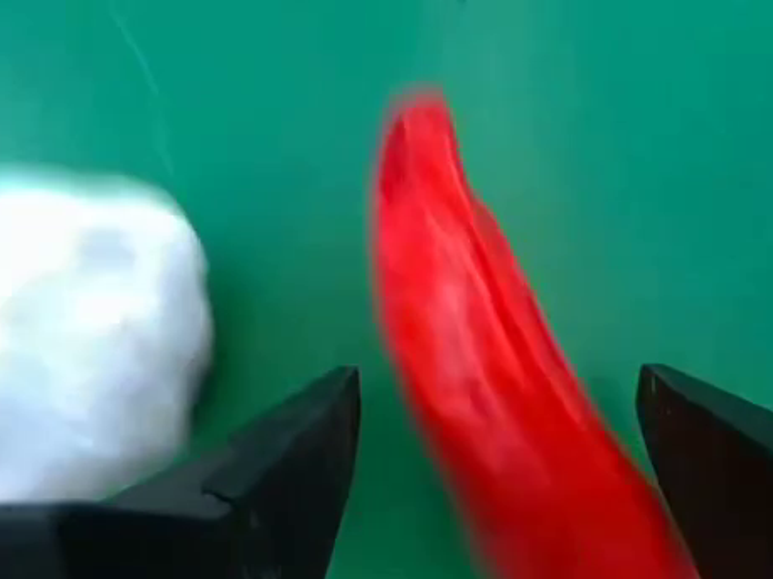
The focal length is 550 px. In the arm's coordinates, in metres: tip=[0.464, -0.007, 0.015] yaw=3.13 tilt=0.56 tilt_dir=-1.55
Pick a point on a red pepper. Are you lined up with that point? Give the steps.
Red pepper: pixel (484, 419)
Where the gripper would land: (493, 397)
Error right in the image ≈ -0.002 m
Error up in the image ≈ -0.004 m
Image right, in the arm's axes = (cos(yaw), sin(yaw)) = (cos(3.13), sin(3.13)) = (-1.000, 0.012)
Image up, in the arm's axes = (-sin(yaw), cos(yaw)) = (-0.012, -1.000)
Move = error right × image right + error up × image up = -0.002 × (-1.000, 0.012) + (-0.004) × (-0.012, -1.000) = (0.002, 0.004) m
New position = tip + move = (0.464, -0.007) + (0.002, 0.004) = (0.466, -0.003) m
Distance to move = √(0.002² + 0.004²) = 0.004 m
Lined up (within 0.02 m)? 0.004 < 0.02, so yes
